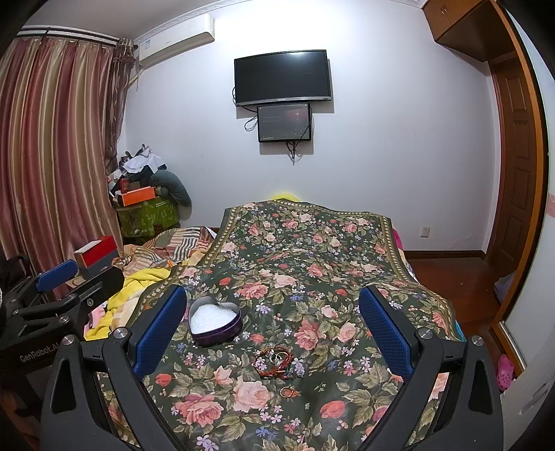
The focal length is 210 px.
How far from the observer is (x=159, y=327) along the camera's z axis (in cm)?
7.4

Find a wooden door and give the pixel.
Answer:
(520, 167)

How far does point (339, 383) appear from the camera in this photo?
0.201 m

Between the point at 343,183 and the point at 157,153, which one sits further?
the point at 157,153

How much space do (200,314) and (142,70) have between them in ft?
8.246

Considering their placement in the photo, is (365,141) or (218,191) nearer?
(365,141)

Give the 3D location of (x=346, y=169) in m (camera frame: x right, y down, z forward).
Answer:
(0.575, -0.457, 1.510)

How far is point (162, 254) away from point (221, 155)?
99.4 centimetres

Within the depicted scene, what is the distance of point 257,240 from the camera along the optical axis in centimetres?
82.4

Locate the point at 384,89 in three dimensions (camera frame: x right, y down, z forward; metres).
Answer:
(0.869, -1.065, 1.203)

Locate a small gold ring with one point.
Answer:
[288, 391]

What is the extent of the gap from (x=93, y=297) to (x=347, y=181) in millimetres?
1661

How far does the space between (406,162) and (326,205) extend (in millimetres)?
752

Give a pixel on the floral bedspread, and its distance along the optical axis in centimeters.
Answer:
(305, 263), 59.4 centimeters

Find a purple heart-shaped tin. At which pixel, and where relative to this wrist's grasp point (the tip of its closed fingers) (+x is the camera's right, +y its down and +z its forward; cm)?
(215, 323), offset (-9.8, 12.8, 21.3)

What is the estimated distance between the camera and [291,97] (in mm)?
1345

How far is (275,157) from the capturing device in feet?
5.252

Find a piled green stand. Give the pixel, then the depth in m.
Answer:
(145, 207), 1.485 m

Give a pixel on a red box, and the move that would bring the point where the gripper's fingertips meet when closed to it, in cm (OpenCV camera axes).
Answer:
[96, 257], offset (-102.6, 13.0, 82.2)

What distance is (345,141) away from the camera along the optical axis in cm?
143.6

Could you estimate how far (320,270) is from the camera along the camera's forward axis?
1.885 feet

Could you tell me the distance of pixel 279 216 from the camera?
3.102ft

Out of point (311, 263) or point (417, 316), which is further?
point (311, 263)
